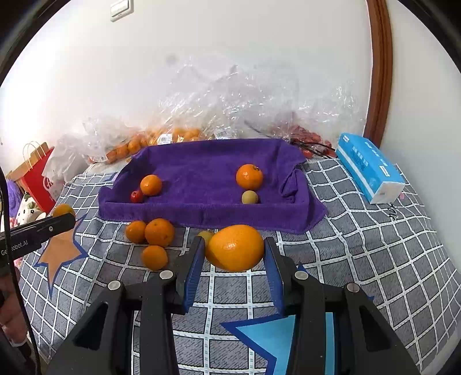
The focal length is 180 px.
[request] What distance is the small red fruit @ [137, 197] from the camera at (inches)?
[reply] 11.2 inches.
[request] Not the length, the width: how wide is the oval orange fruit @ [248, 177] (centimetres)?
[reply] 4.5 centimetres.
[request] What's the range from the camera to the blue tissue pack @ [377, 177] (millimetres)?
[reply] 223 millimetres.
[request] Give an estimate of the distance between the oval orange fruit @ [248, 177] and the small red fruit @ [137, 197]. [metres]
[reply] 0.198 metres.
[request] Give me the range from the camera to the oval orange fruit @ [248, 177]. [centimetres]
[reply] 27.7 centimetres.
